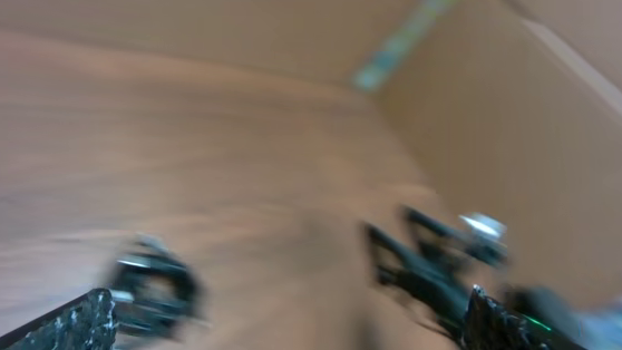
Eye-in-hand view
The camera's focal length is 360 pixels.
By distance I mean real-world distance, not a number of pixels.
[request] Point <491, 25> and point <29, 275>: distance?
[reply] 105.1 cm
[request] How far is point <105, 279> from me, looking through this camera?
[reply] 41.2 cm
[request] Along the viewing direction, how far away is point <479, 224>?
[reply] 41.3 cm
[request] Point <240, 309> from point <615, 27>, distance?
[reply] 90.4 cm
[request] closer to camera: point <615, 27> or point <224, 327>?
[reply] point <224, 327>
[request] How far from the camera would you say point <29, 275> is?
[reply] 37.0 cm
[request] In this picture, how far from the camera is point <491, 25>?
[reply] 92.5 cm
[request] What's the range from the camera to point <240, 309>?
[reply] 48.8 cm
